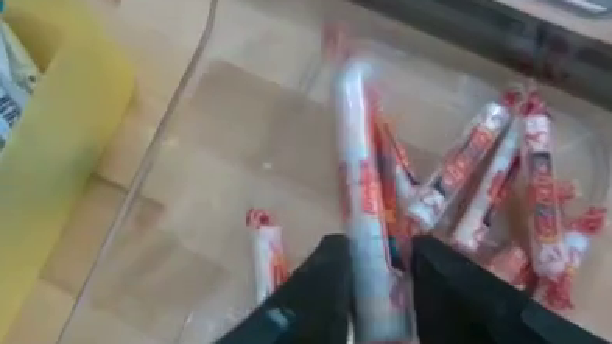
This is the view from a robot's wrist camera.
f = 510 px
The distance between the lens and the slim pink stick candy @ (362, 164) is 12 centimeters.
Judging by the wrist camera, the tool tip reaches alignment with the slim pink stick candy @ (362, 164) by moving up.
